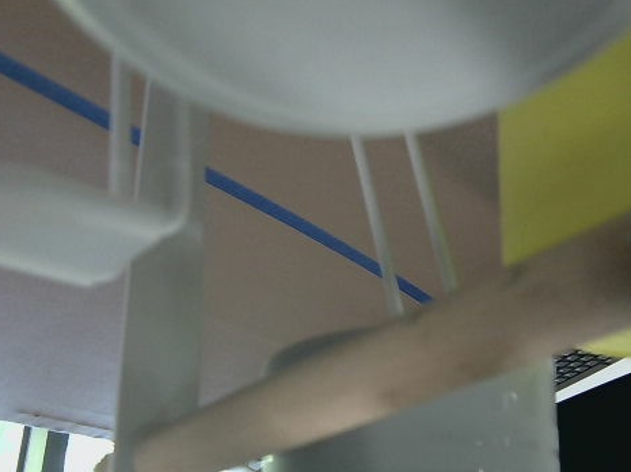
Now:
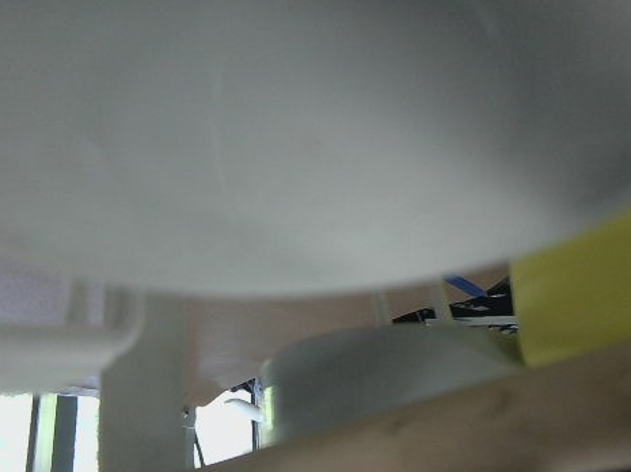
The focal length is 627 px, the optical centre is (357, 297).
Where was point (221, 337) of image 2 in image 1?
[219, 372]
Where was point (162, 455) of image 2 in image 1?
[177, 406]
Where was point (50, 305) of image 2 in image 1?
[53, 331]
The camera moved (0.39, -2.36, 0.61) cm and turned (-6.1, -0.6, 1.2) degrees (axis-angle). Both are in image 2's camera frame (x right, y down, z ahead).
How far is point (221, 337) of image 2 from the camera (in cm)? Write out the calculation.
Match in image 1: (219, 372)
Lens distortion: small
With the camera's turn undone = (219, 372) rotated by (6.1, 0.6, -1.2) degrees = (228, 308)
Disparity in y = 308 - 337 = -29 px
Pixels from centre = 308 - 297 = 11 px
Depth = (focal length · move down - pixels from centre · move ahead) / disparity = (627 · (-2.36) - 11 · 0.61) / (-29) = (-1479.72 - 6.71) / (-29) = -1486.43 / (-29) = 51.3 cm
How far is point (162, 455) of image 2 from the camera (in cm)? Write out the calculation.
Match in image 1: (177, 406)
Lens distortion: small
With the camera's turn undone = (177, 406) rotated by (6.1, 0.6, -1.2) degrees = (188, 342)
Disparity in y = 342 - 455 = -113 px
Pixels from centre = 342 - 297 = 45 px
Depth = (focal length · move down - pixels from centre · move ahead) / disparity = (627 · (-2.36) - 45 · 0.61) / (-113) = (-1479.72 - 27.45) / (-113) = -1507.17 / (-113) = 13.3 cm
